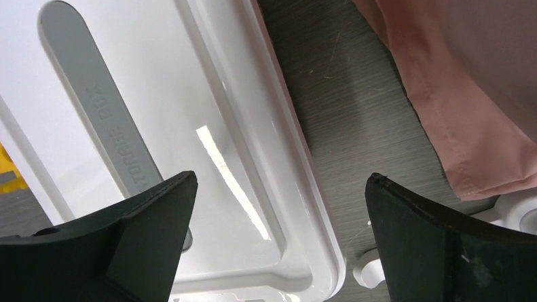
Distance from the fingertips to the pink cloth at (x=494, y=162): 21.4 centimeters.
